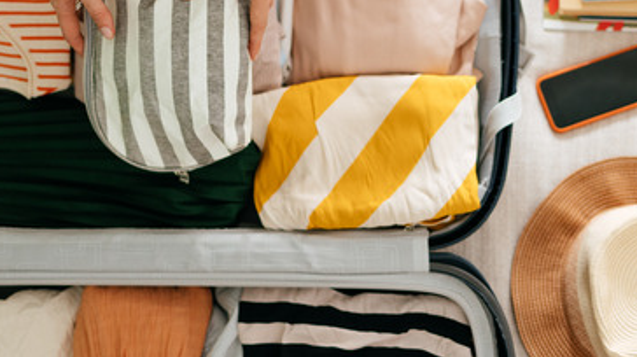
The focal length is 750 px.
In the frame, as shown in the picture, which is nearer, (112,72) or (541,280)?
(112,72)

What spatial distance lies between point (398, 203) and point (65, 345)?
1.69 feet

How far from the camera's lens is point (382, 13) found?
1000 mm

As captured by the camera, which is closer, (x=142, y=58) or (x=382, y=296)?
(x=142, y=58)

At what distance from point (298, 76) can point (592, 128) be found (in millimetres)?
476

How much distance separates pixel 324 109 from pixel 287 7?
0.52ft

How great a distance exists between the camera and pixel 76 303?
3.55 feet

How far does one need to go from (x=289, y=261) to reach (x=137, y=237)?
0.67 feet

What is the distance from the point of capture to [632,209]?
1.10 meters

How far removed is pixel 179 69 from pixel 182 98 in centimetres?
4

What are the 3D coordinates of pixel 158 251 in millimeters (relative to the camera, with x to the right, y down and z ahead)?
(-213, 95, 992)

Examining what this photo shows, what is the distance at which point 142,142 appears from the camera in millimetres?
901

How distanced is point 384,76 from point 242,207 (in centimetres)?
27

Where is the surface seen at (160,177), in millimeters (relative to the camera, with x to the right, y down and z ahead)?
(-214, -2, 998)

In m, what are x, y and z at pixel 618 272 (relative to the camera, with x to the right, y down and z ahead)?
(0.42, 0.13, 1.08)

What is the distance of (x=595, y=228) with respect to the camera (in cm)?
110

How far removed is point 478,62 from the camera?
1.09m

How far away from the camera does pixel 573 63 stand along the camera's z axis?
1.19m

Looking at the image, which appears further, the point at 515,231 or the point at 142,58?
the point at 515,231

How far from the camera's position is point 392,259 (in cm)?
101

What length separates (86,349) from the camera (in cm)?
104
